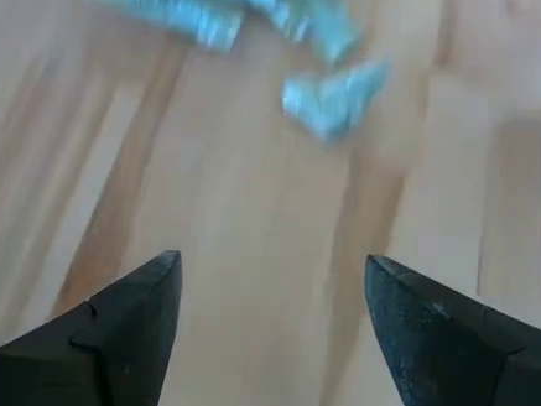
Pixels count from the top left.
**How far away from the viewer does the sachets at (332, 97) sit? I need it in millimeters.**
The depth is 176 millimeters.

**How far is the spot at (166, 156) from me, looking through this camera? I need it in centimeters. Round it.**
15 centimeters, roughly.

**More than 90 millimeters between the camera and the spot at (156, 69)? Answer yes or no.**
Yes.

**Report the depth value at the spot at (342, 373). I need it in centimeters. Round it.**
16 centimeters from the camera.

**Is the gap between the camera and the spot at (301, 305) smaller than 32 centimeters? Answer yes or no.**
Yes.

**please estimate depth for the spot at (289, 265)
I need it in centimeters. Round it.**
The depth is 16 centimeters.

